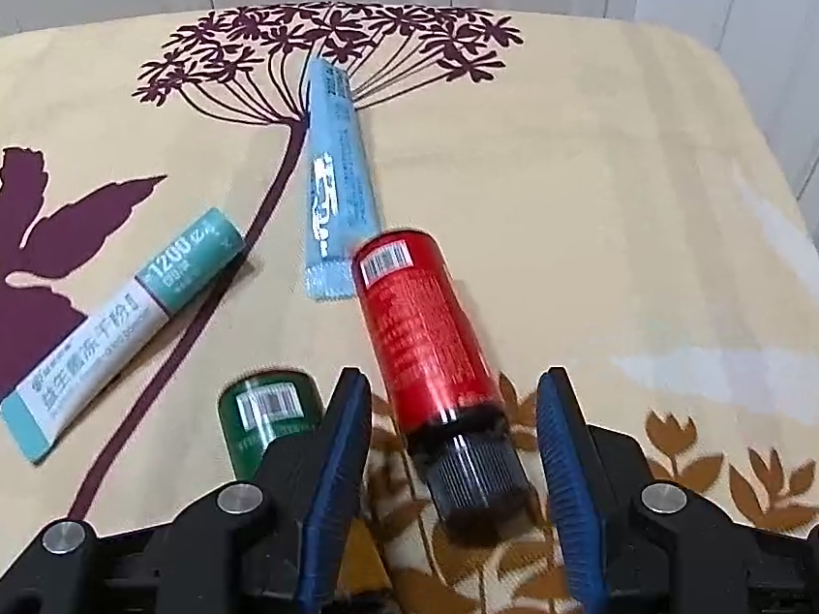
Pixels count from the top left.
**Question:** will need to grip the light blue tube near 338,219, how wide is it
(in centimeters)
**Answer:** 1.9 cm

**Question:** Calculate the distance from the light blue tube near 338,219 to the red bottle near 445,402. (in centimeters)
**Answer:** 7.2 cm

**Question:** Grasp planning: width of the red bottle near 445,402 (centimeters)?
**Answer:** 2.2 cm

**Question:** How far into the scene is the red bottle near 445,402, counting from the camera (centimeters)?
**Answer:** 11.9 cm

